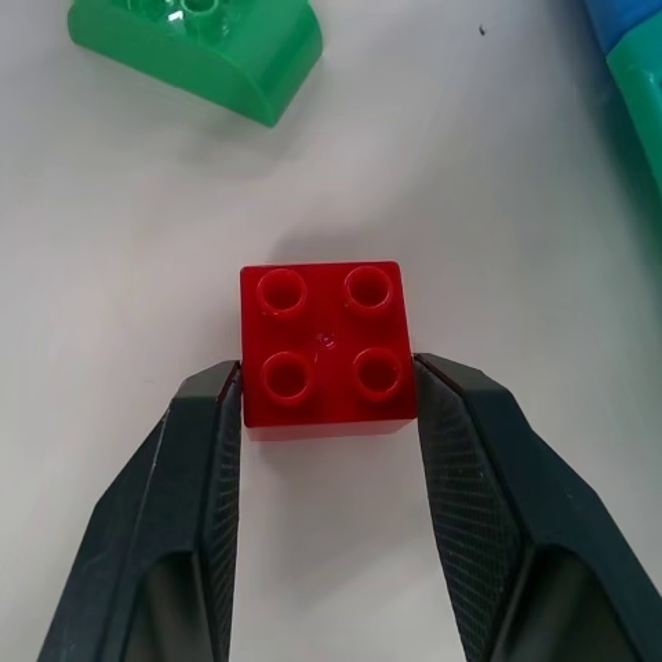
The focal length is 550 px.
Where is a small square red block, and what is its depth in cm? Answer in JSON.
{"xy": [323, 345], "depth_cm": 9.6}
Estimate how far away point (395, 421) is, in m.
0.096
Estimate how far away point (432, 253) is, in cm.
13.2
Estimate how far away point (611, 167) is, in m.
0.142
